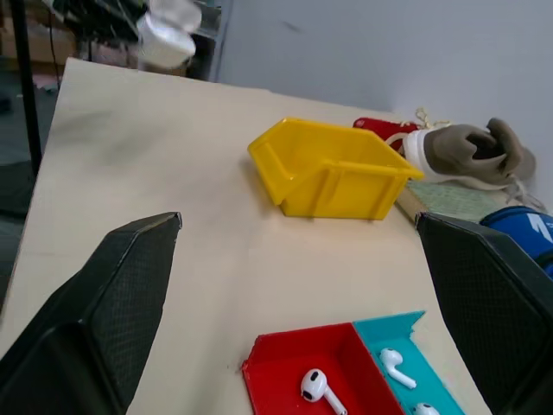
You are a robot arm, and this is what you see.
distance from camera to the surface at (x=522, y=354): 2.3 inches.
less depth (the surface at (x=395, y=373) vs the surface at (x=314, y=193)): The surface at (x=395, y=373).
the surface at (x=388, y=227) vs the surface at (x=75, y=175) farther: The surface at (x=388, y=227).
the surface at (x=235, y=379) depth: 8.6 inches.
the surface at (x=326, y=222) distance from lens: 16.0 inches.
